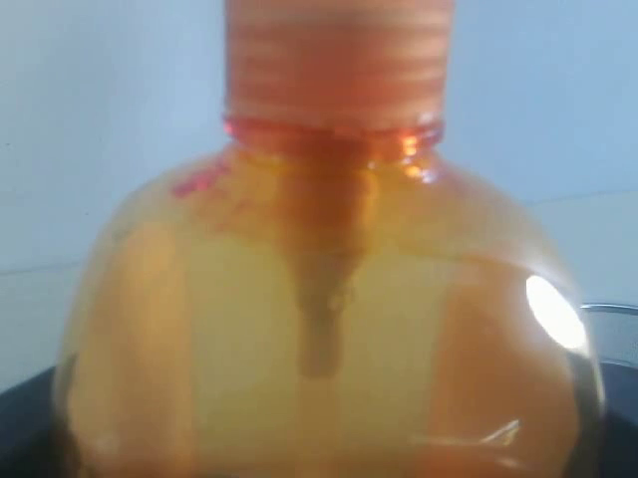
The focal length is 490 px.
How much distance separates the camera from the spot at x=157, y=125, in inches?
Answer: 16.1 inches
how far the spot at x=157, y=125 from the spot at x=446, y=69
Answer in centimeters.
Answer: 27.4 centimeters
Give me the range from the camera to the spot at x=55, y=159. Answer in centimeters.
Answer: 39.5 centimeters
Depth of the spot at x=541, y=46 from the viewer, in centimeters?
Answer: 49.6 centimeters
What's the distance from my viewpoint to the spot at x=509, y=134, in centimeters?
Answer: 53.9 centimeters
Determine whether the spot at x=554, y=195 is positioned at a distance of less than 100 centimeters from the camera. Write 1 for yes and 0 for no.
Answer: 1
